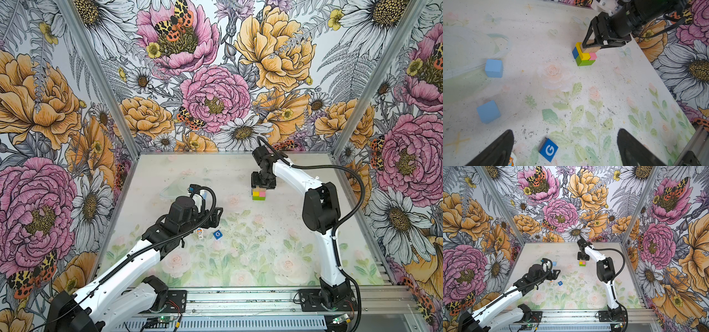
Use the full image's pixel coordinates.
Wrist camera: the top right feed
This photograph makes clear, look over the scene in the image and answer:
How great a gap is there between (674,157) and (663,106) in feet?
0.58

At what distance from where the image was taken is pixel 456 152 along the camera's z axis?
0.18 m

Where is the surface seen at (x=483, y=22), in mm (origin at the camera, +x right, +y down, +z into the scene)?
(-272, -165, 279)

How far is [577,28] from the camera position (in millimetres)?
463

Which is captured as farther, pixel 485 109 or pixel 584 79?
pixel 584 79

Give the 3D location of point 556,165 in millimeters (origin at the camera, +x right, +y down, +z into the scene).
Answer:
(-43, 166, 241)

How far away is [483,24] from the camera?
0.907 ft

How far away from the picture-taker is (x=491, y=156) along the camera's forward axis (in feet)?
0.21

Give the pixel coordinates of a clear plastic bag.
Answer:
[458,49]

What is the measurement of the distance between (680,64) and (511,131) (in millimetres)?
781

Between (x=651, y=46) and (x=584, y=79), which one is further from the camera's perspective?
(x=651, y=46)

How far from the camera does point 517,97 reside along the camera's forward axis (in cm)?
25.2

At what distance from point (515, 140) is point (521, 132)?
16 millimetres

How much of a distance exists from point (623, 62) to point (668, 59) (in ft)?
1.00

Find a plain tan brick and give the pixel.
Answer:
[590,48]

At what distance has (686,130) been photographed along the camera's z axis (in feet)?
1.68

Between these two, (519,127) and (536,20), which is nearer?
(519,127)

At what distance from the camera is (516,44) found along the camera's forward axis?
30.1cm

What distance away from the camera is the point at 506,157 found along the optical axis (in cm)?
8.3
